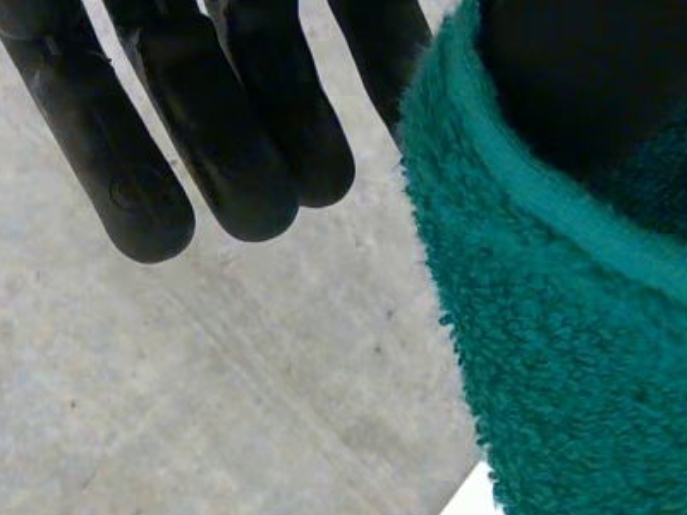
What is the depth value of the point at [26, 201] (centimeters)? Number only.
59.9
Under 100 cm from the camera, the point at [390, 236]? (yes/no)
Yes
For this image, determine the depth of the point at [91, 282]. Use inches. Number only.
23.7
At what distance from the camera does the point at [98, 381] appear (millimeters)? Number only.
587
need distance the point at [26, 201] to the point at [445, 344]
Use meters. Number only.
0.429
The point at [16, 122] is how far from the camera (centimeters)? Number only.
61.1
